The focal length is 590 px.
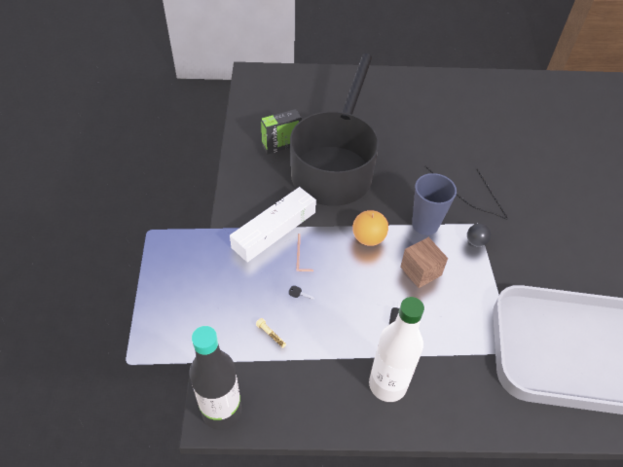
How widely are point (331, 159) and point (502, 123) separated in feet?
1.333

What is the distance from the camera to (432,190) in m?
1.086

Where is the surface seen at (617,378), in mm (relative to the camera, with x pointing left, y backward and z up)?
(-486, -931, -231)

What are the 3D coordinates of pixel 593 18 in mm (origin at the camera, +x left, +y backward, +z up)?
(-1196, -2491, 911)

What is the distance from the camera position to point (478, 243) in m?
1.066

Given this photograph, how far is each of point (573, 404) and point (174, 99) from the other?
228.6 cm

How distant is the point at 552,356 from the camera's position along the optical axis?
95.2 centimetres

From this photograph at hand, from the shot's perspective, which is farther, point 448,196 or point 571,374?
point 448,196

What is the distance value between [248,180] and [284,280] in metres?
0.252

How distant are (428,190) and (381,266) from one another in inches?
6.66

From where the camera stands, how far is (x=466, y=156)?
123.9cm

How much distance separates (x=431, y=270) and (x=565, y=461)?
111.9 cm

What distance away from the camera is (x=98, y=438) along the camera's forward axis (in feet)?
5.769

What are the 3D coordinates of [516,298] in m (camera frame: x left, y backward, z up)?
(-0.356, -1.019, -0.112)

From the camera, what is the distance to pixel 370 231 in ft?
3.415

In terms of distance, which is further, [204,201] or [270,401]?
[204,201]

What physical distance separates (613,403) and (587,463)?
104.7 cm

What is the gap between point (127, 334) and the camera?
197.5 centimetres

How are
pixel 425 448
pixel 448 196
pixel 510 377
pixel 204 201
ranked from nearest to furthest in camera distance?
pixel 425 448
pixel 510 377
pixel 448 196
pixel 204 201

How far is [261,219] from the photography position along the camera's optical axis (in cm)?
106.5

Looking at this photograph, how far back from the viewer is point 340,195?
44.02 inches

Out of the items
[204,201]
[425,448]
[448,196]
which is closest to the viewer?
[425,448]
